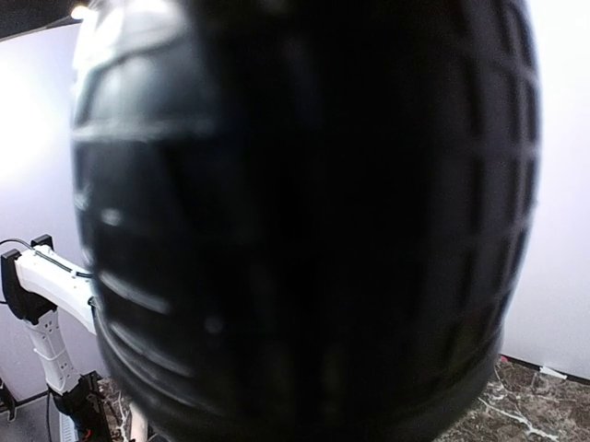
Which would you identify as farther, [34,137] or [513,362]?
[34,137]

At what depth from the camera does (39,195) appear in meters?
0.606

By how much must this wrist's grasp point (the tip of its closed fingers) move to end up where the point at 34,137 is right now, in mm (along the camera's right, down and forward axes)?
(-612, -256, 486)

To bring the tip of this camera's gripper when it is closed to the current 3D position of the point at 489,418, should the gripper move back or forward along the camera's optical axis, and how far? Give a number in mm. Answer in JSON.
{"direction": "back", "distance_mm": 40}

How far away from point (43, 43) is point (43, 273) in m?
0.637

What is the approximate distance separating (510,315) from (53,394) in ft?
3.087

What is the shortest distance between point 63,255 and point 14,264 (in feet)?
1.218

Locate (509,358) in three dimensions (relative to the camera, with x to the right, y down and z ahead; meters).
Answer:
(0.475, 0.292, 0.513)

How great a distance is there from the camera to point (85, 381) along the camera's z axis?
513mm

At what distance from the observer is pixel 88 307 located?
298mm

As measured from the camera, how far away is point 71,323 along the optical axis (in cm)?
67.7

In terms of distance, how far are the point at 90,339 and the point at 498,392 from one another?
3.198 feet

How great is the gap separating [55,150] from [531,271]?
106.8 centimetres

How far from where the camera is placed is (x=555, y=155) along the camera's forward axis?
1.234 feet

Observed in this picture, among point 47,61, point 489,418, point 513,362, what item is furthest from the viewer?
point 47,61

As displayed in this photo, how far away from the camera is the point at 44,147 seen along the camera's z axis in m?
0.601

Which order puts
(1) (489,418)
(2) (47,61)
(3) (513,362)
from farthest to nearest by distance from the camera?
(2) (47,61) → (3) (513,362) → (1) (489,418)

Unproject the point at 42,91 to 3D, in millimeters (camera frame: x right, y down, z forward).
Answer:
(-602, -321, 573)

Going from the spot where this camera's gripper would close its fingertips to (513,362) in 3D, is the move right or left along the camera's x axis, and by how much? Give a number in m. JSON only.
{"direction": "right", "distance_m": 0.468}

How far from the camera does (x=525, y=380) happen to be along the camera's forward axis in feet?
1.429

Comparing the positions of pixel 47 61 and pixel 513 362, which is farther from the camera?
pixel 47 61

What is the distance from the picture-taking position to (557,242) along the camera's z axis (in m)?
0.408

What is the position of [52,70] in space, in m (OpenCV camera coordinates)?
(-0.586, -0.379, 0.576)

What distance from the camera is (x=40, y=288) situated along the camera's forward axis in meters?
0.334

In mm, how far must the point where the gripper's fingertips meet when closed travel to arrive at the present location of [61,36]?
917

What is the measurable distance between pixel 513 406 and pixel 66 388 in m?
0.837
